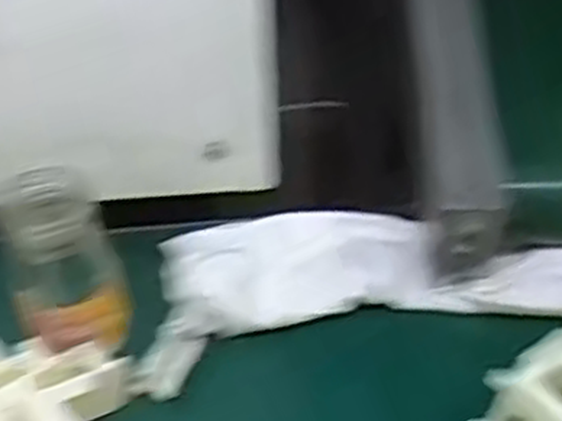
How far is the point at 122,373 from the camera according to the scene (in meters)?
0.551

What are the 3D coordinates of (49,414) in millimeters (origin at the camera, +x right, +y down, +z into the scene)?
(-128, 113, 497)

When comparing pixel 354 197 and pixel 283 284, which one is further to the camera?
pixel 354 197

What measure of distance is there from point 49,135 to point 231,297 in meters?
0.172

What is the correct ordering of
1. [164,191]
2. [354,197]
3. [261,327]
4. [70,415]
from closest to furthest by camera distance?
[70,415]
[261,327]
[164,191]
[354,197]

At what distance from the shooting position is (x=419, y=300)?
0.597 meters

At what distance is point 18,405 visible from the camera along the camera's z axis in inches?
19.66

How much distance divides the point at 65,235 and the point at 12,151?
0.131 metres

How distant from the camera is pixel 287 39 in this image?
6.021 feet

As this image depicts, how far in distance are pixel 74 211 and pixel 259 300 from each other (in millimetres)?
134

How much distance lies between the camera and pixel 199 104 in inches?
24.38

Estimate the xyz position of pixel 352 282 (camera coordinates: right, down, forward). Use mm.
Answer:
(47, 47, 596)

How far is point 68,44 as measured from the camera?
1.993 ft

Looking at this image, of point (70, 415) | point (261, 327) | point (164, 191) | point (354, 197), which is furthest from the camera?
point (354, 197)

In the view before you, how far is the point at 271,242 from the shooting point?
2.005ft

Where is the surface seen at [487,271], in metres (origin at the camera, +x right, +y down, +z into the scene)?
(0.135, 0.040, 0.599)

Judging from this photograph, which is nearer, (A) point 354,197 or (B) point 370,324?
(B) point 370,324

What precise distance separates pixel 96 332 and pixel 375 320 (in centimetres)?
18.3

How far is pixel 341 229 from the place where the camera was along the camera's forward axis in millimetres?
616

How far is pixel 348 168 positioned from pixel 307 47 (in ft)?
0.852

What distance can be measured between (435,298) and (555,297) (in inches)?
3.09

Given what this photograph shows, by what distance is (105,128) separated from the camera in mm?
634
